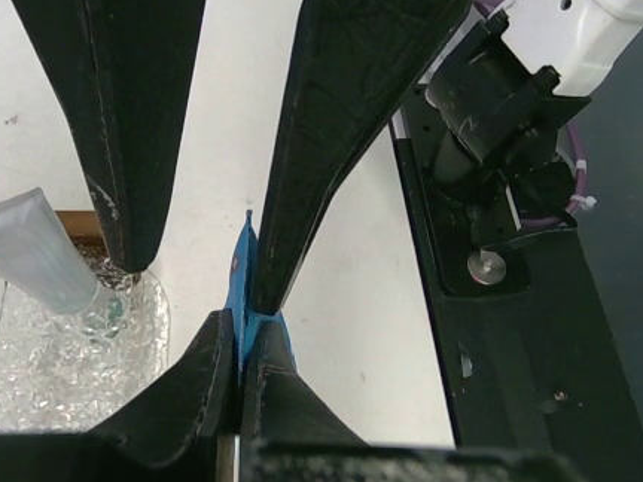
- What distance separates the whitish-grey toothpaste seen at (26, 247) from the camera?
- 26.4 centimeters
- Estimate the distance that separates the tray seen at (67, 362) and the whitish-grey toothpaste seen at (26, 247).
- 14.5 centimeters
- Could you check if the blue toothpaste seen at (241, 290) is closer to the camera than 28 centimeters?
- yes
